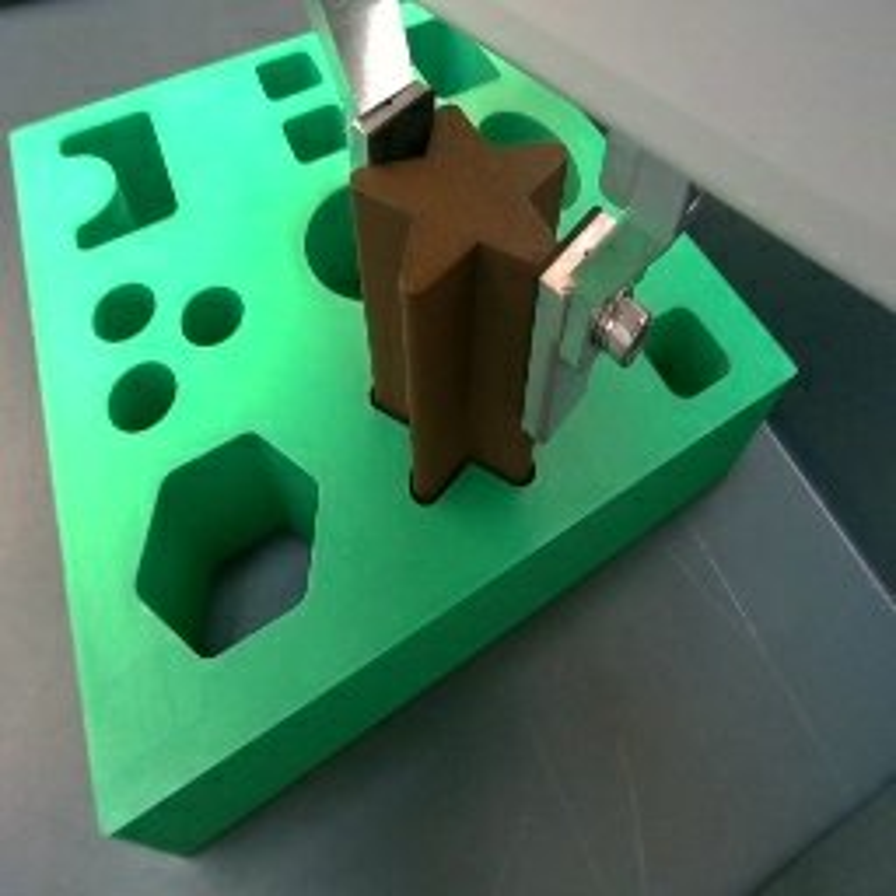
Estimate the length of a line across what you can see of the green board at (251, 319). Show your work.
True size ≈ 22.8 cm
Opposite edges: (98, 104), (481, 644)
Size in the image = sqrt((481 - 98)^2 + (644 - 104)^2) = 662 px
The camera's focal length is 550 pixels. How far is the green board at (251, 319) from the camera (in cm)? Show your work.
Depth = focal length * true size / size in the image = 550 * 22.8 / 662 = 18.9 cm
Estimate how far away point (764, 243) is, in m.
0.227
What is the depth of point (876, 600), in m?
0.202
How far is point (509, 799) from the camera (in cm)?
17.1
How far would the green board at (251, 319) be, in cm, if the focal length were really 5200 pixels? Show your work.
Depth = focal length * true size / size in the image = 5200 * 22.8 / 662 = 179.1 cm
